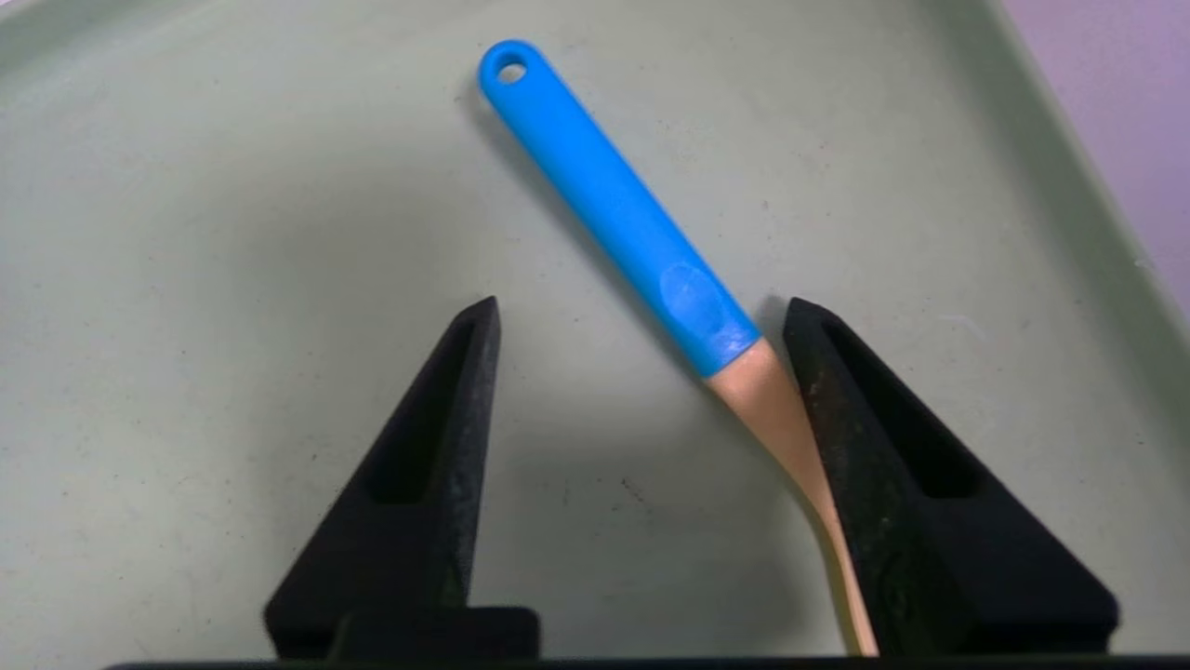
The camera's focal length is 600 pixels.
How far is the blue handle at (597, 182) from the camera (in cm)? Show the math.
Real size ≈ 8.1 cm
Edge pixels: (492, 47), (734, 359)
Size in pixels = √((734 − 492)² + (359 − 47)²) = 395 px
Depth = focal length × real size ÷ size in pixels = 600 × 8.1 ÷ 395 = 12.3 cm
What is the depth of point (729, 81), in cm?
13.1
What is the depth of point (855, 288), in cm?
12.7
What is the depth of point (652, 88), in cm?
13.2
